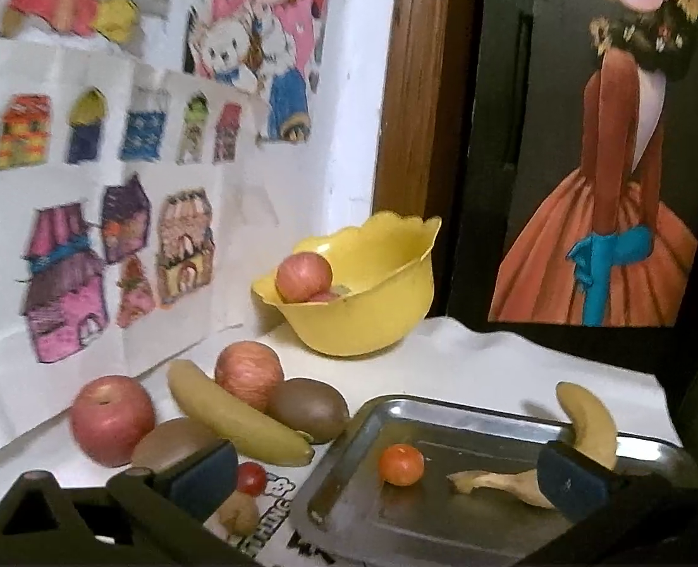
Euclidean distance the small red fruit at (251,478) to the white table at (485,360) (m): 0.34
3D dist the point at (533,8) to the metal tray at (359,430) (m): 0.84
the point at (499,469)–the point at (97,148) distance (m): 0.39
